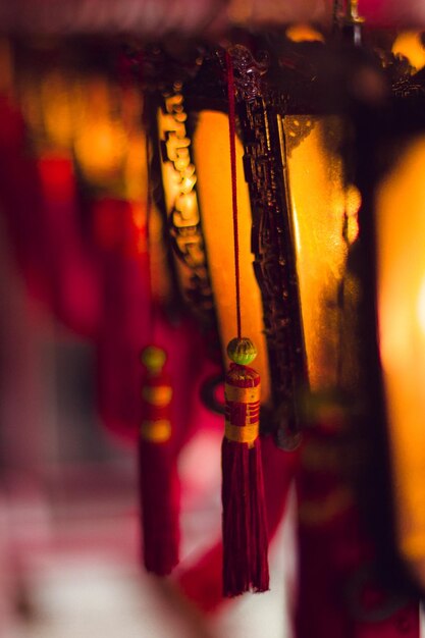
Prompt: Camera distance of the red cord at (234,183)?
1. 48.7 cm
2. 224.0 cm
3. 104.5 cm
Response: 1.

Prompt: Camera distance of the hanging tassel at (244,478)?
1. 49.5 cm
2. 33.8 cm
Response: 1.

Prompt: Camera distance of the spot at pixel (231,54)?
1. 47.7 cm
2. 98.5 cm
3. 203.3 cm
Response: 1.

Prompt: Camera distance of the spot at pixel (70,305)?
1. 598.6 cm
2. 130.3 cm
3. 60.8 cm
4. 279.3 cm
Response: 3.

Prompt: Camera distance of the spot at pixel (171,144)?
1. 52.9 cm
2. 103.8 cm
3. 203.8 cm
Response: 1.

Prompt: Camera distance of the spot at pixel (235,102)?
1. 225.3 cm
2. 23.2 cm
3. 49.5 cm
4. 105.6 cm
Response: 3.

